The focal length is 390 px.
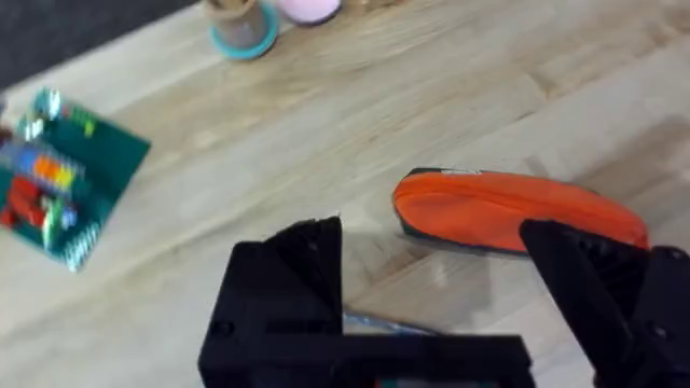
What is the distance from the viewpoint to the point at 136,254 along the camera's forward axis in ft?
1.450

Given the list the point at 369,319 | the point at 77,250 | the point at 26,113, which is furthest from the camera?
the point at 26,113

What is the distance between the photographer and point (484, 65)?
18.34 inches

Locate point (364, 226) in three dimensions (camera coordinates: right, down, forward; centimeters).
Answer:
(2.6, 3.2, 43.6)

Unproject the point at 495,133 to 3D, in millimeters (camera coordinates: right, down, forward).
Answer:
(176, -74, 449)

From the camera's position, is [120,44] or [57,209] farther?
[120,44]

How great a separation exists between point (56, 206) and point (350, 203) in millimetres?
317

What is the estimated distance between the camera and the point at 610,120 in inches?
17.57

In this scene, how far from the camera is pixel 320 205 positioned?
1.454ft

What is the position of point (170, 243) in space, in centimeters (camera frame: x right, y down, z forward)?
(-19.3, 5.1, 44.3)

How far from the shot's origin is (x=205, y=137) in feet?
1.521

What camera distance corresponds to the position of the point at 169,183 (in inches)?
17.92

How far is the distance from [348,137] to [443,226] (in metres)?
0.157

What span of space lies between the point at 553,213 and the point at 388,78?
241mm

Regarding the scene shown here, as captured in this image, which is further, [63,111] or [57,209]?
[63,111]

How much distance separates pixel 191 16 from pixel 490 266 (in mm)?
466

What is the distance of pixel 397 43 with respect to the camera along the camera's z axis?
0.476m

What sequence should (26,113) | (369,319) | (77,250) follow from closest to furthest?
(369,319) → (77,250) → (26,113)

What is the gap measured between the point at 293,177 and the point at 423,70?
19.9 centimetres

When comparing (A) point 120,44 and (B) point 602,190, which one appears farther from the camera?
(A) point 120,44

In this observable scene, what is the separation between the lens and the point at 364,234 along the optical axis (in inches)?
17.10

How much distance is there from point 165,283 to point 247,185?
140 millimetres

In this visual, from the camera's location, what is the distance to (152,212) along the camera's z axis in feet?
1.476
